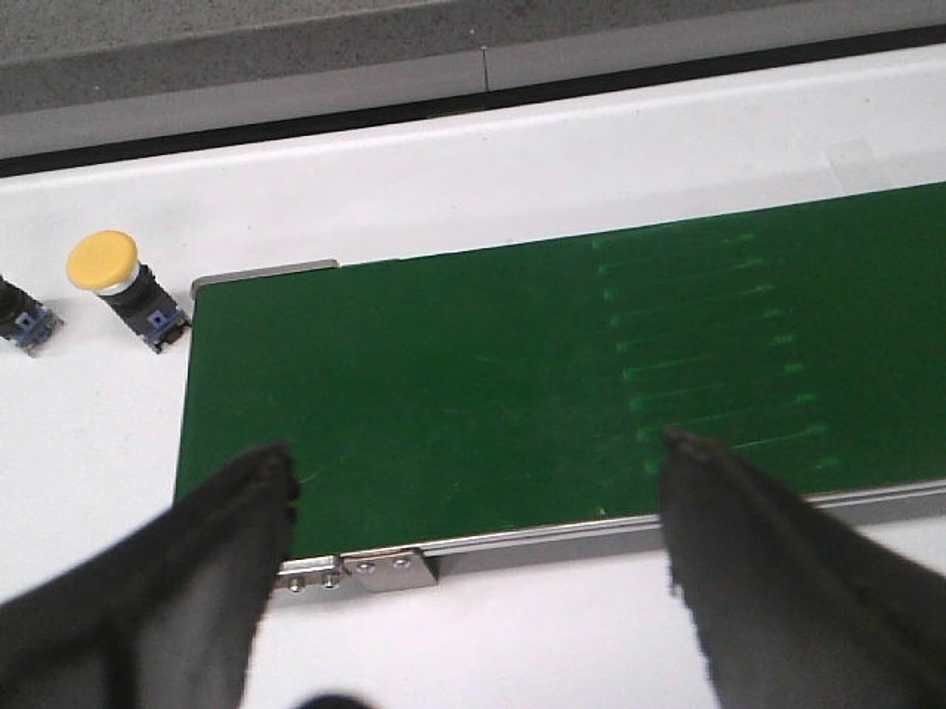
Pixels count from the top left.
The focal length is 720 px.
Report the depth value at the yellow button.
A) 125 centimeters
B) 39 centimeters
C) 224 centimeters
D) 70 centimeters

B

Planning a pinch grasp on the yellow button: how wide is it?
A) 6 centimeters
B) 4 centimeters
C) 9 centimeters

B

